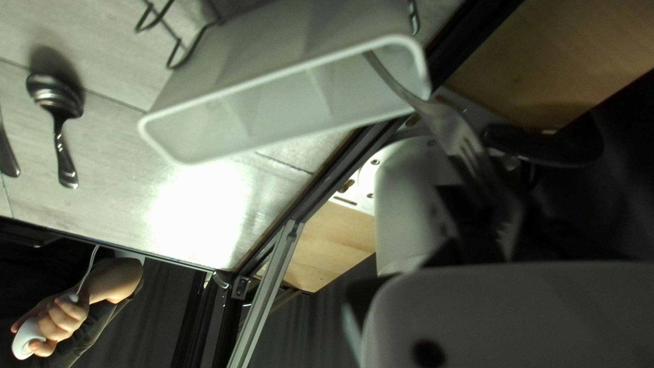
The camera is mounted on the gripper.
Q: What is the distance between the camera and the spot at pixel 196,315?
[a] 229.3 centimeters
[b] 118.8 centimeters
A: [a] 229.3 centimeters
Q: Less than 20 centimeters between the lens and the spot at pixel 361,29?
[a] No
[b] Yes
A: [b] Yes
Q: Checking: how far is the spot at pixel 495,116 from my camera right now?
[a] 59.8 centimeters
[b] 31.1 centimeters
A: [b] 31.1 centimeters
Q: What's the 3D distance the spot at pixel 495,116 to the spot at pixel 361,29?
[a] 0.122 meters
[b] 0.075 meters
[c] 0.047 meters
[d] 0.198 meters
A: [d] 0.198 meters
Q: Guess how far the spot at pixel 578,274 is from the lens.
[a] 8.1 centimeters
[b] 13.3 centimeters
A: [a] 8.1 centimeters
